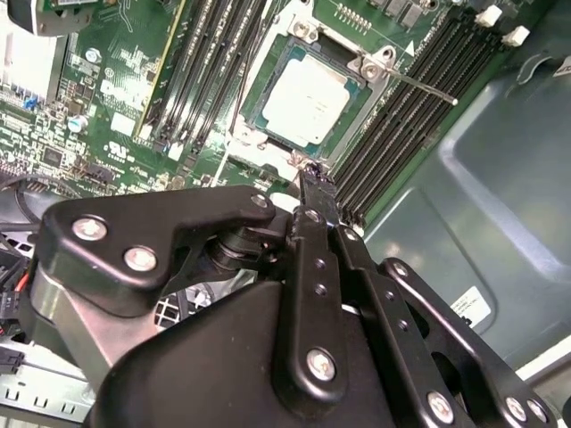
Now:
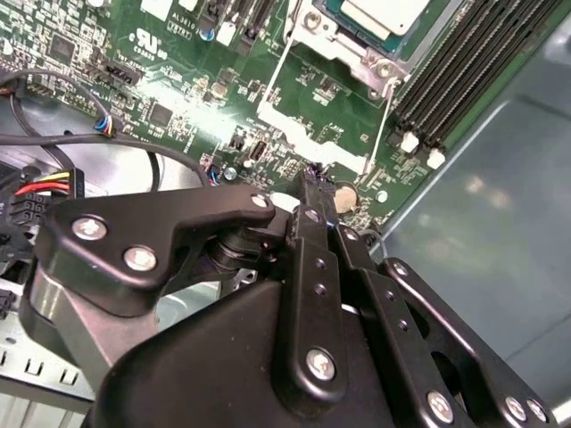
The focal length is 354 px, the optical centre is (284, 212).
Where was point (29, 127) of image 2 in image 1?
[30, 213]
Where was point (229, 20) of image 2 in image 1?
[178, 140]
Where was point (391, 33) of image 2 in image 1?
[309, 142]
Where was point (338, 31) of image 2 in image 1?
[267, 141]
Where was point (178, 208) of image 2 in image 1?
on the gripper
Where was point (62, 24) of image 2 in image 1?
[51, 140]
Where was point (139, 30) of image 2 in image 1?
[111, 143]
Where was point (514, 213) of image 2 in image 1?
hidden
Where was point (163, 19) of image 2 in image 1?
[129, 134]
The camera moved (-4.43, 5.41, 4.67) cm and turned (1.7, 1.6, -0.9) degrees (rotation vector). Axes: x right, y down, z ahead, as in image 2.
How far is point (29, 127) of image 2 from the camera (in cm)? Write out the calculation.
In image 1: (30, 213)
Lens distortion: small
Without the rotation = (30, 213) rotated by (-1.7, -1.6, 0.9) degrees = (15, 219)
Shift in y = 219 - 127 = 92 px
Pixels from centre = 219 - 212 = 7 px
Depth = (focal length × move down - pixels from centre × move ahead) / shift = (354 × 5.41 - 7 × 4.67) / 92 = (1915.14 - 32.69) / 92 = 1882.45 / 92 = 20.5 cm
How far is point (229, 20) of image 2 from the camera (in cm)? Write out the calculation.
In image 1: (178, 140)
Lens distortion: small
Without the rotation = (178, 140) rotated by (-1.7, -1.6, 0.9) degrees = (169, 149)
Shift in y = 149 - 20 = 129 px
Pixels from centre = 149 - 212 = -63 px
Depth = (focal length × move down - pixels from centre × move ahead) / shift = (354 × 5.41 - (-63) × 4.67) / 129 = (1915.14 - (-294.21)) / 129 = 2209.35 / 129 = 17.1 cm
